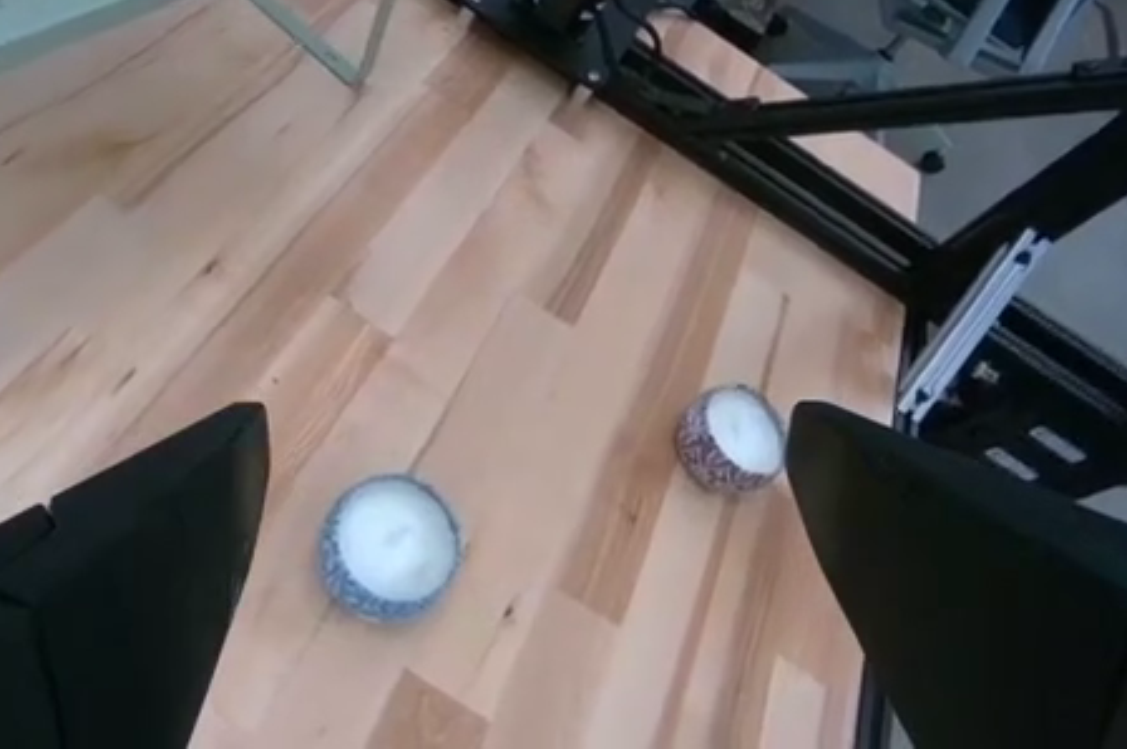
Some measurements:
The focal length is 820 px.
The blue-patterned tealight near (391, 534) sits three hundred sixty-eight millimetres from the camera.
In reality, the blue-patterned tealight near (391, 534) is sixty-five millimetres wide.
